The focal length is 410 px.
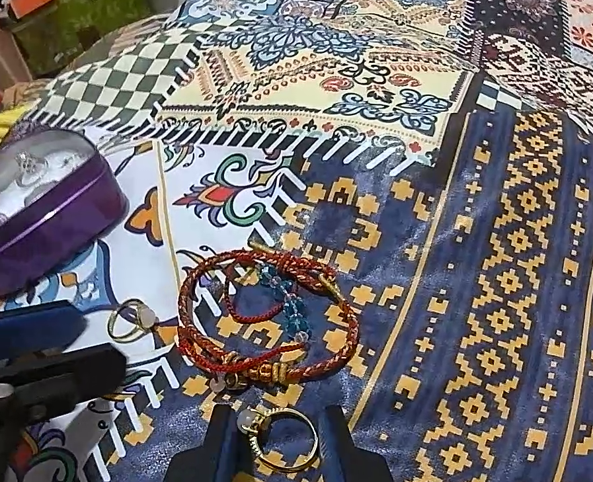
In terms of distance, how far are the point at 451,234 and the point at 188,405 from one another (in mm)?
116

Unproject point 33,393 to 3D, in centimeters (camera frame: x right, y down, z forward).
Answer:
(-7.5, 4.0, 9.3)

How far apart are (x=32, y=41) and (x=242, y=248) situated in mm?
1769

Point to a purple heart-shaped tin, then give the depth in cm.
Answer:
(34, 213), 14.9 cm

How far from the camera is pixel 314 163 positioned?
0.590 ft

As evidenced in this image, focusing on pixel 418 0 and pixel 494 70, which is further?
pixel 418 0

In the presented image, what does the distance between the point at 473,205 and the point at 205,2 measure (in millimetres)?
500

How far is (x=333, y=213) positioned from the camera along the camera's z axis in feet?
0.555

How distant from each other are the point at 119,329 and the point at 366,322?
0.305ft

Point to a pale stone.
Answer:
(246,420)

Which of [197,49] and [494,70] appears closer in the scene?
[197,49]

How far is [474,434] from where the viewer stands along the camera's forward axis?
109 millimetres

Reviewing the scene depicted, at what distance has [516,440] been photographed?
10.5 centimetres

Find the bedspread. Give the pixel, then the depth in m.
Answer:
(516, 279), 0.142 m

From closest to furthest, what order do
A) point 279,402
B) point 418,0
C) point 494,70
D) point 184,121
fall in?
point 279,402
point 184,121
point 494,70
point 418,0

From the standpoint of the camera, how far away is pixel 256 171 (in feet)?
0.638

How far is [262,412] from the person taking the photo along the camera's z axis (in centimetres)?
11.8

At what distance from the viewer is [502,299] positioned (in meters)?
0.139

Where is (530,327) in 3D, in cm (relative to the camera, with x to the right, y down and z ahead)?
(8.7, 2.8, 13.0)

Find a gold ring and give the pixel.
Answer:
(129, 322)

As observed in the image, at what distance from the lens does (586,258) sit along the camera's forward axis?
0.137m
